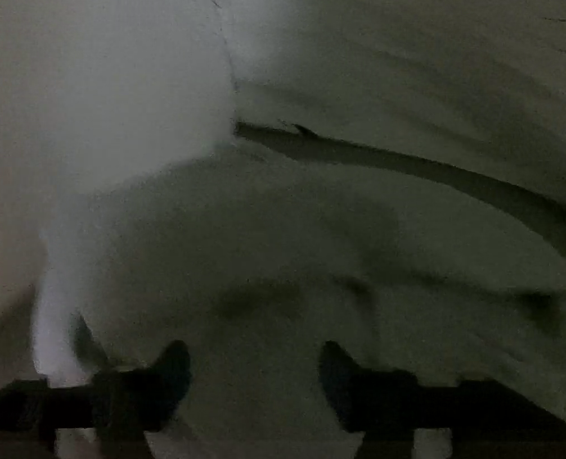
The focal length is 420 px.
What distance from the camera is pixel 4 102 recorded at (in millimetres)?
284

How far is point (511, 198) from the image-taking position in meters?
0.40

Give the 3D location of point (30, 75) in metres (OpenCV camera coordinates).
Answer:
(-0.209, -0.131, 0.295)

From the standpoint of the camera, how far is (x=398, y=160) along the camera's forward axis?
1.475 ft

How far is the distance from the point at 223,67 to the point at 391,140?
21.0cm

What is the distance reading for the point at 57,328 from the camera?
24.8cm

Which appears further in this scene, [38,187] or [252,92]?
[252,92]

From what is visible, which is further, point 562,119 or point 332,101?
point 332,101

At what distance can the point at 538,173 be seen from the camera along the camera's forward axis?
0.36 metres

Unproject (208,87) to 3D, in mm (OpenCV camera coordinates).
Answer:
(-83, -162, 464)

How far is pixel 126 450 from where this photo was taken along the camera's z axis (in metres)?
0.06

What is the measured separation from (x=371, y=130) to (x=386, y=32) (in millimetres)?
120

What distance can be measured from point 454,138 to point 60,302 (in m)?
0.38

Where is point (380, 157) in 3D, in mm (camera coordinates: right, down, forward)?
(106, -79, 456)

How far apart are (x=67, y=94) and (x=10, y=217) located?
11.9 cm

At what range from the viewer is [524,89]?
0.31 metres

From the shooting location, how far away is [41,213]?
337mm

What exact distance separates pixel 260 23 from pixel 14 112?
0.26 meters

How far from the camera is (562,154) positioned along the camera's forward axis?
323mm

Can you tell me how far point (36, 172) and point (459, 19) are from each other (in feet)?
1.26
